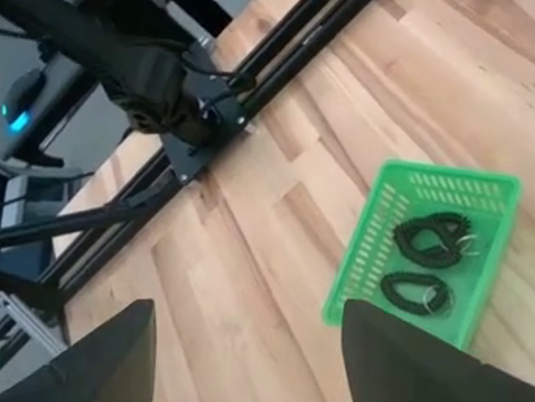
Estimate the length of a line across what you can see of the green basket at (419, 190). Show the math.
True span ≈ 11.4 cm
Edges: (356, 227), (495, 276)
Apparent span = sqrt((495 - 356)^2 + (276 - 227)^2) = 147 px
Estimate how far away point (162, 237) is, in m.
0.701
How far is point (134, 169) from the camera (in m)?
0.790
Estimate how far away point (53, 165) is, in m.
1.861
